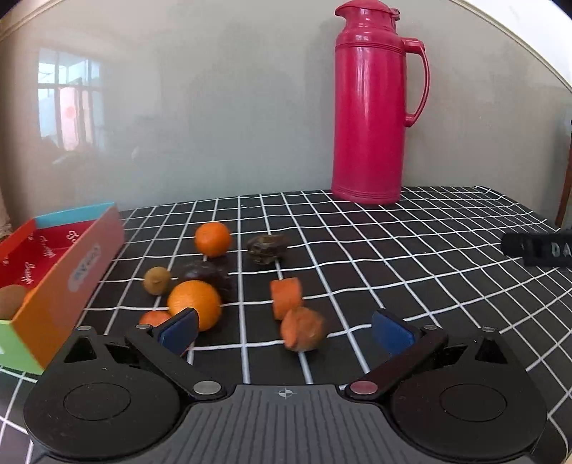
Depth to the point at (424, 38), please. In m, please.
around 0.409 m
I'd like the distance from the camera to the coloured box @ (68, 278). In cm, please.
around 17.8 cm
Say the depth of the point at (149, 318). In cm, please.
around 16.5 cm
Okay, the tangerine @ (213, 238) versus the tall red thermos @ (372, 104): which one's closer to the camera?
the tangerine
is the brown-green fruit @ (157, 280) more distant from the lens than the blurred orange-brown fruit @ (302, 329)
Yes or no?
yes
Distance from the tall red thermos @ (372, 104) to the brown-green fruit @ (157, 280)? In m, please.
around 0.397 m
